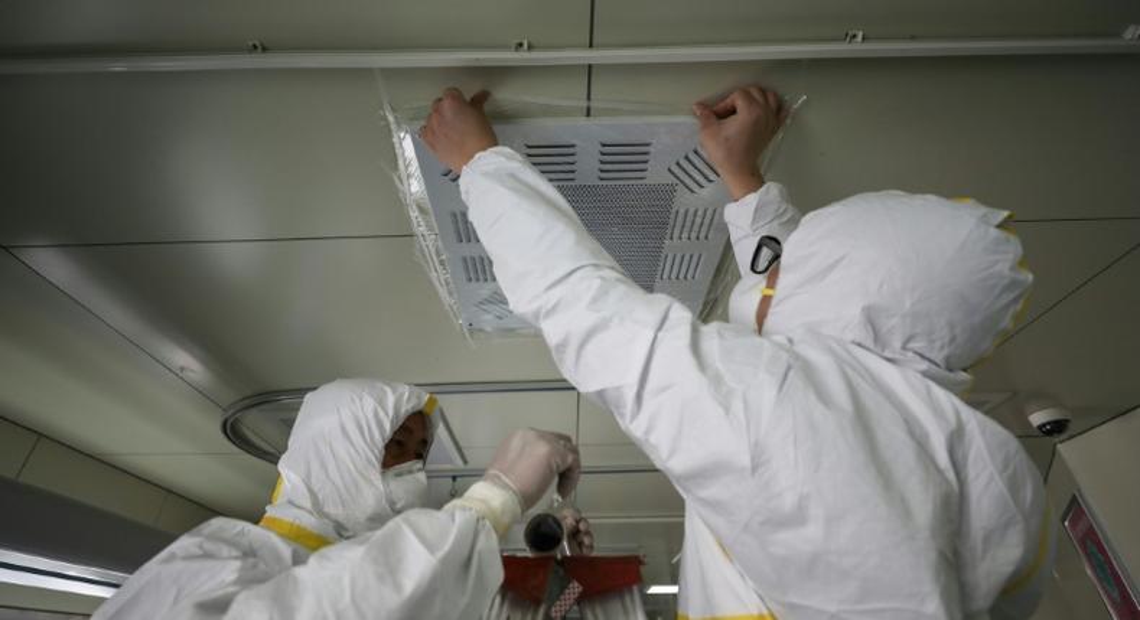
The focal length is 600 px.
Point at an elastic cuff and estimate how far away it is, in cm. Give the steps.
Pixel: (489, 505)
Edges: (456, 498), (521, 515)
Apparent size = sqrt((521 - 456)^2 + (515 - 498)^2) = 67 px
Actual size ≈ 8.6 cm
Depth = focal length * actual size / apparent size = 600 * 8.6 / 67 = 77.0 cm
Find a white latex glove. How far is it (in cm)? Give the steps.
Pixel: (523, 476)
Edges: (449, 509), (573, 441)
Apparent size = sqrt((573 - 449)^2 + (509 - 441)^2) = 141 px
Actual size ≈ 19.5 cm
Depth = focal length * actual size / apparent size = 600 * 19.5 / 141 = 83.0 cm
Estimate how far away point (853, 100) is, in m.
0.88
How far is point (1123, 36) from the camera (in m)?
0.80
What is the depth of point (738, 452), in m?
0.60
